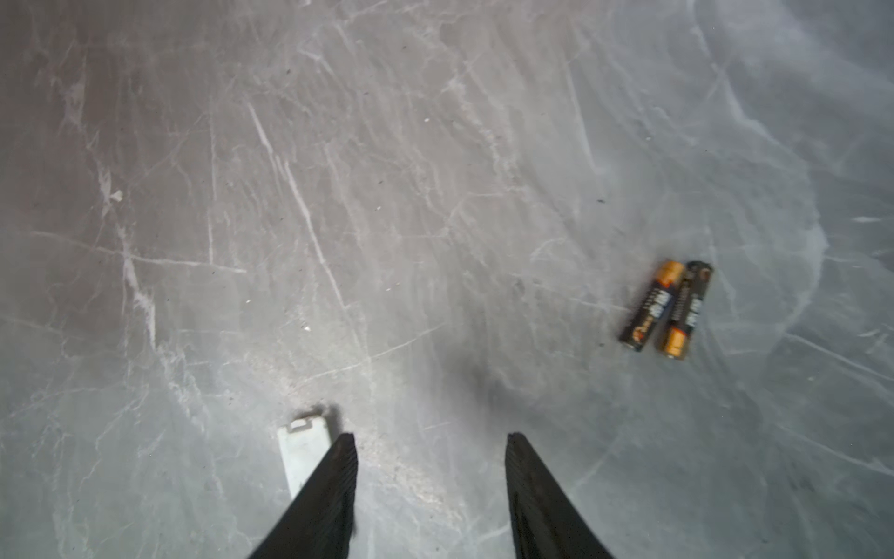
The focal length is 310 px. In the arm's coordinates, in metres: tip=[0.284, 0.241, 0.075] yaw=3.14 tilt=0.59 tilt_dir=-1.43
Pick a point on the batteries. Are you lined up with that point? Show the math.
Batteries: pixel (687, 310)
Going straight down, the gripper lands at: (444, 394)
Offset right in the picture ≈ 0.112 m
Offset up in the picture ≈ 0.038 m
Picture right, in the arm's axes = (cos(yaw), sin(yaw)) = (cos(3.14), sin(3.14)) = (-1.000, 0.002)
Picture up, in the arm's axes = (-sin(yaw), cos(yaw)) = (-0.002, -1.000)
Move = offset right × picture right + offset up × picture up = 0.112 × (-1.000, 0.002) + 0.038 × (-0.002, -1.000) = (-0.112, -0.038) m
New position = tip + move = (0.284, 0.241) + (-0.112, -0.038) = (0.172, 0.203) m
Distance to move = √((-0.112)² + (-0.038)²) = 0.118 m
Lined up (within 0.02 m)? 0.118 ≥ 0.02, so no
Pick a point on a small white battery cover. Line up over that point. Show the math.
Small white battery cover: pixel (302, 449)
Going straight down, the gripper lands at: (444, 394)
Offset right in the picture ≈ -0.068 m
Offset up in the picture ≈ -0.023 m
Picture right, in the arm's axes = (cos(yaw), sin(yaw)) = (cos(3.14), sin(3.14)) = (-1.000, 0.002)
Picture up, in the arm's axes = (-sin(yaw), cos(yaw)) = (-0.002, -1.000)
Move = offset right × picture right + offset up × picture up = -0.068 × (-1.000, 0.002) + (-0.023) × (-0.002, -1.000) = (0.068, 0.023) m
New position = tip + move = (0.284, 0.241) + (0.068, 0.023) = (0.352, 0.264) m
Distance to move = √(0.068² + 0.023²) = 0.072 m
Already lined up (within 0.02 m)? 0.072 ≥ 0.02, so no
